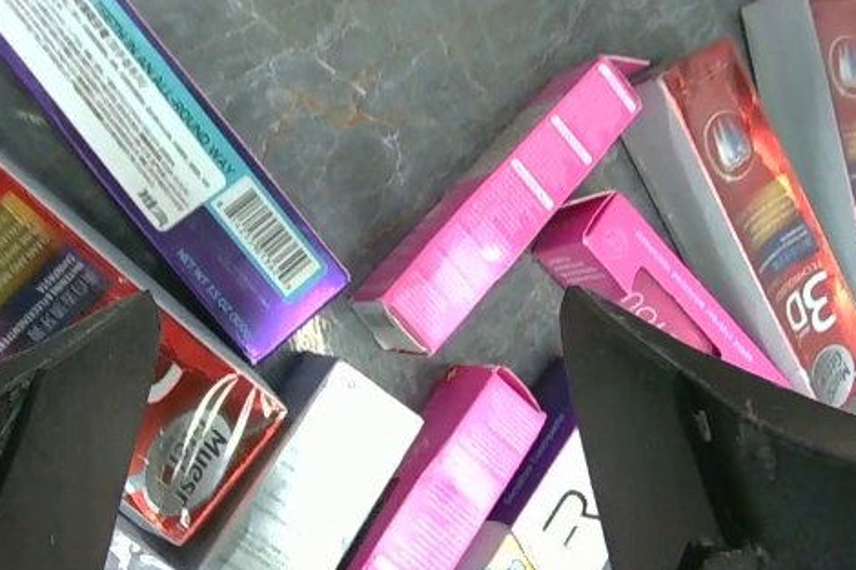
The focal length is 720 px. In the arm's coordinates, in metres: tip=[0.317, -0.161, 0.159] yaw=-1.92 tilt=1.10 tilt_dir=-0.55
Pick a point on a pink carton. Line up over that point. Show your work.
Pink carton: pixel (428, 505)
Going straight down, the gripper lands at: (249, 323)
Error right in the image ≈ 0.071 m
Error up in the image ≈ -0.067 m
Image right, in the arm's axes = (cos(yaw), sin(yaw)) = (cos(-1.92), sin(-1.92)) = (-0.342, -0.940)
Image up, in the arm's axes = (-sin(yaw), cos(yaw)) = (0.940, -0.342)
Move = error right × image right + error up × image up = 0.071 × (-0.342, -0.940) + (-0.067) × (0.940, -0.342) = (-0.087, -0.044) m
Target = tip + move = (0.317, -0.161) + (-0.087, -0.044) = (0.230, -0.205) m
Distance to move = √((-0.087)² + (-0.044)²) = 0.097 m
Already lined up (within 0.02 m)? 0.097 ≥ 0.02, so no
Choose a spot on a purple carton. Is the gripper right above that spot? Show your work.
Purple carton: pixel (110, 106)
Going straight down, the gripper lands at: (249, 323)
Error right in the image ≈ -0.050 m
Error up in the image ≈ 0.072 m
Image right, in the arm's axes = (cos(yaw), sin(yaw)) = (cos(-1.92), sin(-1.92)) = (-0.342, -0.940)
Image up, in the arm's axes = (-sin(yaw), cos(yaw)) = (0.940, -0.342)
Move = error right × image right + error up × image up = -0.050 × (-0.342, -0.940) + 0.072 × (0.940, -0.342) = (0.085, 0.022) m
Target = tip + move = (0.317, -0.161) + (0.085, 0.022) = (0.402, -0.139) m
Distance to move = √(0.085² + 0.022²) = 0.088 m
Lined up (within 0.02 m)? 0.088 ≥ 0.02, so no
